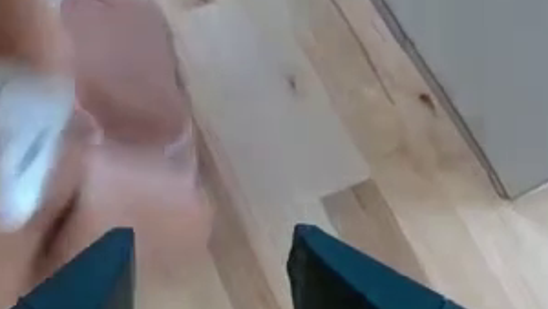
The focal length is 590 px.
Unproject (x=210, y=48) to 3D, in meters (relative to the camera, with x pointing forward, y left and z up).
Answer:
(0.459, 0.050, 0.082)

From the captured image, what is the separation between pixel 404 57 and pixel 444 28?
51 mm

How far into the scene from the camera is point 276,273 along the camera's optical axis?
40.1 centimetres

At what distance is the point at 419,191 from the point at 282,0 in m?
0.184

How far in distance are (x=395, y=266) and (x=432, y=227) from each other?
0.131 feet

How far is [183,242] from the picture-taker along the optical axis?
1.288ft

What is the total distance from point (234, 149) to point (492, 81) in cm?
17.5

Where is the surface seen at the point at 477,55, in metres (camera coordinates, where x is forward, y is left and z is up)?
(0.422, -0.131, 0.065)

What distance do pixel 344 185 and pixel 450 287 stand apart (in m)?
0.096

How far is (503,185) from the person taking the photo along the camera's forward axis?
457mm

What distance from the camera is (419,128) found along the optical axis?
46.6 centimetres

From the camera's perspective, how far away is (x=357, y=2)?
50.2 centimetres

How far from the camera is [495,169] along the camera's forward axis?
455 mm

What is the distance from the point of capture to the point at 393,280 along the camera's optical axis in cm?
8.5

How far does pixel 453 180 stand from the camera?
0.454 metres

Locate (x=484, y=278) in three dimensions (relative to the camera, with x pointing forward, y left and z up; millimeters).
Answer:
(429, -138, -84)

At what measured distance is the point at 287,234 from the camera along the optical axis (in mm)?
413

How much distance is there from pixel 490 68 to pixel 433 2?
0.210ft
